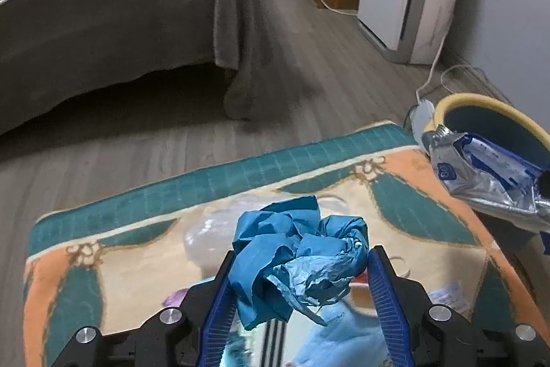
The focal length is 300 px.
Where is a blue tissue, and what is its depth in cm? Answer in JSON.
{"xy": [297, 259], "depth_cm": 9.6}
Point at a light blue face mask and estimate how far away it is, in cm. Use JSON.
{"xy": [343, 352], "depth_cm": 17.4}
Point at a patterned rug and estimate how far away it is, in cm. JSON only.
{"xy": [103, 264], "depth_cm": 24.2}
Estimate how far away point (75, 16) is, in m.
0.484
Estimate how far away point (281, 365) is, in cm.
17.8
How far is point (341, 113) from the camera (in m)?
0.801
